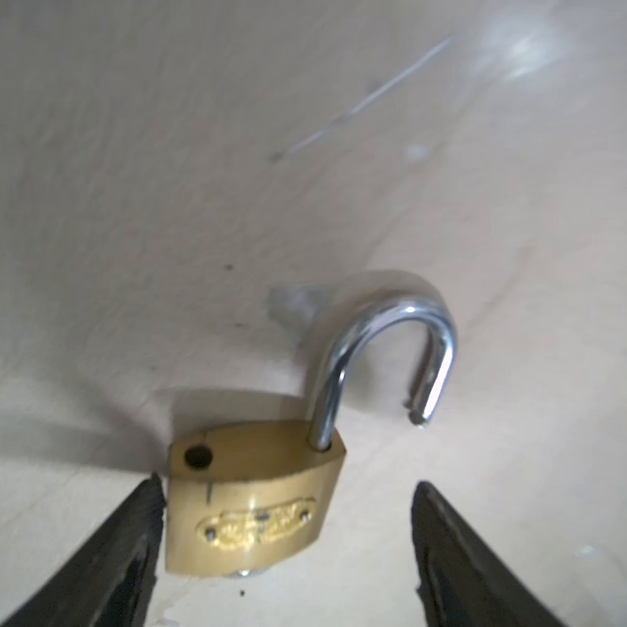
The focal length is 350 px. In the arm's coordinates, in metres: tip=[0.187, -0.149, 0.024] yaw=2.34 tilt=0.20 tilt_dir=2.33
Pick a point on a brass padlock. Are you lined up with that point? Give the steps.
Brass padlock: pixel (256, 505)
Where the gripper would land: (285, 506)
Error right in the image ≈ -0.008 m
Error up in the image ≈ 0.005 m
Image right, in the arm's axes = (cos(yaw), sin(yaw)) = (cos(2.34), sin(2.34)) = (-0.696, 0.718)
Image up, in the arm's axes = (-sin(yaw), cos(yaw)) = (-0.718, -0.696)
Move = error right · image right + error up · image up = -0.008 · (-0.696, 0.718) + 0.005 · (-0.718, -0.696) = (0.002, -0.009) m
Goal = tip + move = (0.187, -0.149) + (0.002, -0.009) = (0.189, -0.158) m
Distance to move = √(0.002² + (-0.009)²) = 0.009 m
Lined up (within 0.02 m)? 0.009 < 0.02, so yes
